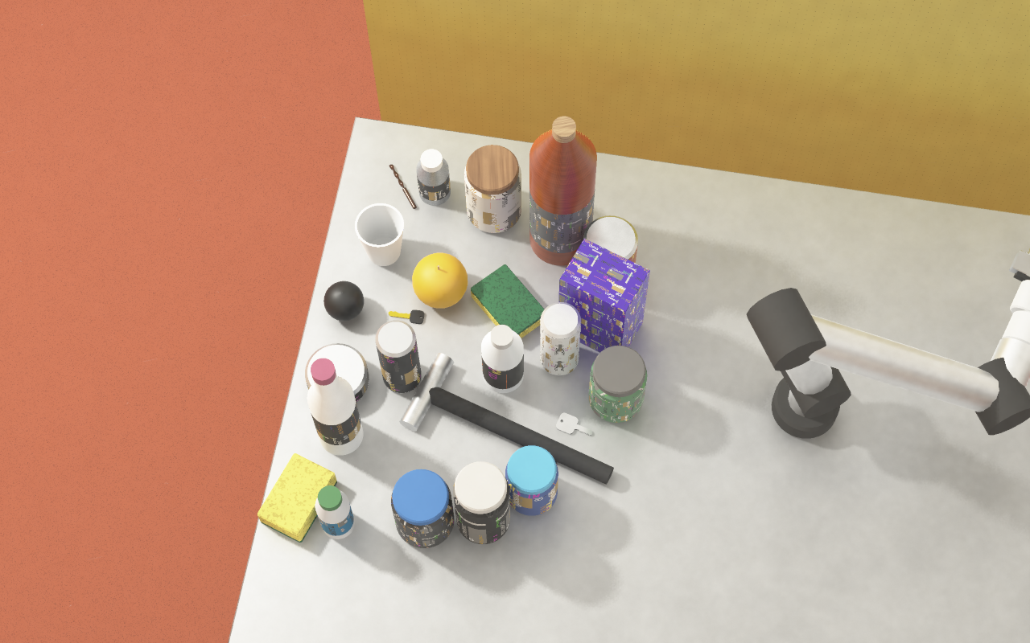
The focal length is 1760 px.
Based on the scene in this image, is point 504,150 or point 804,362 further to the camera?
point 504,150

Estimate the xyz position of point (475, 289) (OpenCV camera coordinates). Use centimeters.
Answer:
(-5.5, -4.4, 243.5)

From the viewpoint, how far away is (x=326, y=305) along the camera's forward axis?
2.41m

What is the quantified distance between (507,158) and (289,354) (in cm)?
91.3

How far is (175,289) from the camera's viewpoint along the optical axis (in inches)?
127.19

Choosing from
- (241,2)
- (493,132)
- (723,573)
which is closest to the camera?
(723,573)

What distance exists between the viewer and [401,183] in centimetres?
252.9

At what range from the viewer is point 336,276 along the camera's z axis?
247.4 centimetres

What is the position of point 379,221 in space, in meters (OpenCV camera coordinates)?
(-0.190, -0.140, 2.461)

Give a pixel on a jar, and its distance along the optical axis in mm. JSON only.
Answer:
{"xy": [422, 509], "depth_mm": 2221}

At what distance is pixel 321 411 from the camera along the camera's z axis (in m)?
2.23

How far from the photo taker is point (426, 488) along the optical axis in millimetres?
2232

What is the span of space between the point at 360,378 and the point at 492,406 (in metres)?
0.18

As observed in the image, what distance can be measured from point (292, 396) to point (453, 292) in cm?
26.2

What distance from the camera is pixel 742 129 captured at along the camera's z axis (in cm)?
270.0

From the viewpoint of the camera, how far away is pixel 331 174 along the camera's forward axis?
10.912 ft

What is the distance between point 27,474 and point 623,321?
1302 mm

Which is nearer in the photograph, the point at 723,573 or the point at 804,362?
the point at 804,362
